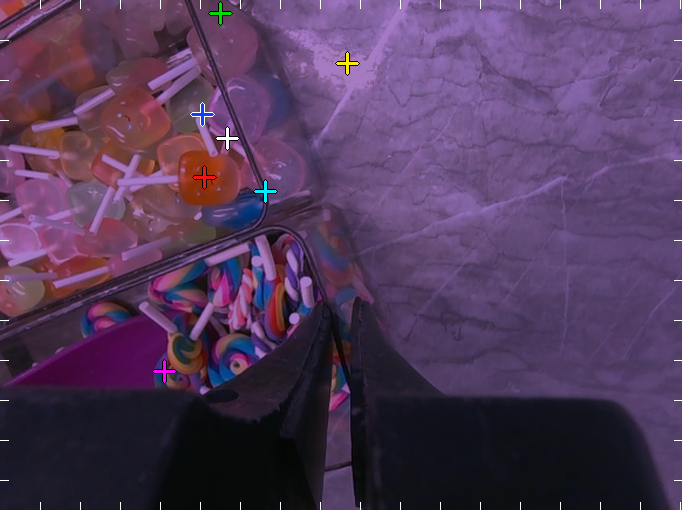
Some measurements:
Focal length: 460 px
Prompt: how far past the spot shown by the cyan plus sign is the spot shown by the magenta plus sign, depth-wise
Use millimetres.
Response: 33 millimeters

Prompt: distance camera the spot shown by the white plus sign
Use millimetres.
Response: 164 millimeters

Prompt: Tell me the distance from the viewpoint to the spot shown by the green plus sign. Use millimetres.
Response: 161 millimeters

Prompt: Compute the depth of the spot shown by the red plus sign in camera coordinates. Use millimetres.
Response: 164 millimeters

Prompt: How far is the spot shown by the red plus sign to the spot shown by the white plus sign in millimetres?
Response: 16 millimeters

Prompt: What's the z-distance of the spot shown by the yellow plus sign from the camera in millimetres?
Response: 173 millimeters

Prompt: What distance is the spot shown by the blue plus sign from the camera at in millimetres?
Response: 167 millimeters

